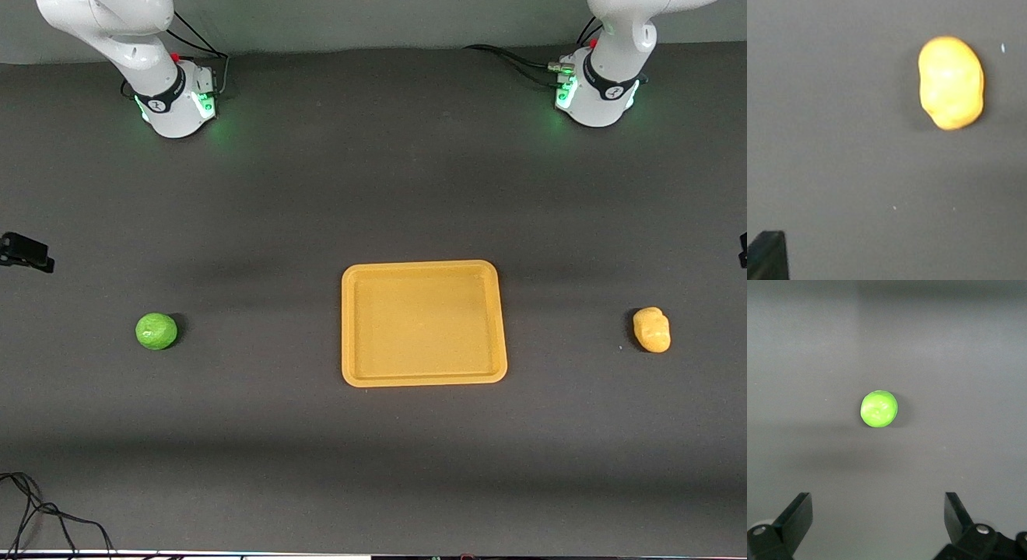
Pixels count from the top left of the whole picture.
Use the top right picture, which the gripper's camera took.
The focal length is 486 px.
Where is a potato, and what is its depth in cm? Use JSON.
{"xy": [951, 84], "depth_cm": 48.0}
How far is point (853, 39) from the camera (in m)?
0.521
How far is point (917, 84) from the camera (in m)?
0.528
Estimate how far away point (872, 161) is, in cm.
54.0
